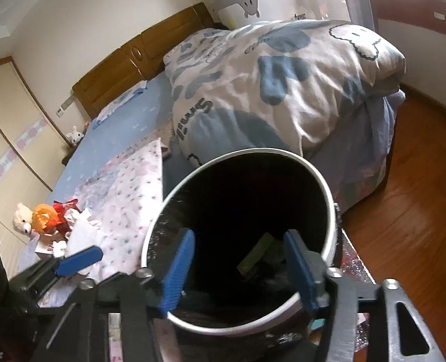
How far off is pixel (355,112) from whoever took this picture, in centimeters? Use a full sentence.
Seen from the camera, pixel (355,112) lies at a depth of 40.3 cm.
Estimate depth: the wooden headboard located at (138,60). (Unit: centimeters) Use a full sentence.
Judging by eye, the wooden headboard located at (138,60) is 185.3 cm from the camera.
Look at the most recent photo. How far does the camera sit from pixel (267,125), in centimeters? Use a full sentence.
From where the picture was taken, pixel (267,125) is about 32.8 cm away.
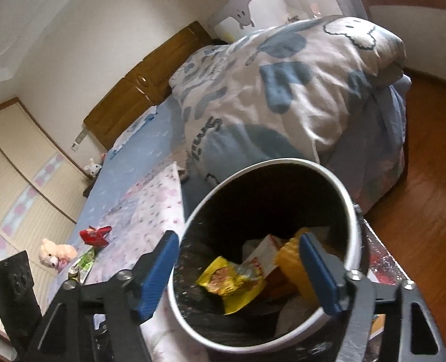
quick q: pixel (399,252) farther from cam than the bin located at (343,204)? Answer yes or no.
Yes.
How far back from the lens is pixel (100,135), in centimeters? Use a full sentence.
The estimated depth of pixel (100,135) from the camera is 217.7 cm.
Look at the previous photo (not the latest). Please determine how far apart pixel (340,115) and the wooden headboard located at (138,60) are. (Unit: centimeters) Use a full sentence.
Between pixel (340,115) and the wooden headboard located at (138,60), the distance is 226.0 cm.
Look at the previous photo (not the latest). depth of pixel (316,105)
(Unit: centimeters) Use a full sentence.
Pixel (316,105) appears at a camera distance of 30.8 cm.
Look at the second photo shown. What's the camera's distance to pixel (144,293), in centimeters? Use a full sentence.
The distance from the camera to pixel (144,293) is 7.1 cm.
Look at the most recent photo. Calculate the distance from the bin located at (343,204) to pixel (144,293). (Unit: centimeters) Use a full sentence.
The 3D distance between the bin located at (343,204) and pixel (144,293) comes to 14.4 cm.
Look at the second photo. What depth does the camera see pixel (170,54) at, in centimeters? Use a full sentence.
Looking through the camera, pixel (170,54) is about 191.3 cm away.
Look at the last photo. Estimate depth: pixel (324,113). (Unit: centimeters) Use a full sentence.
The range from the camera to pixel (324,113) is 29.8 cm.
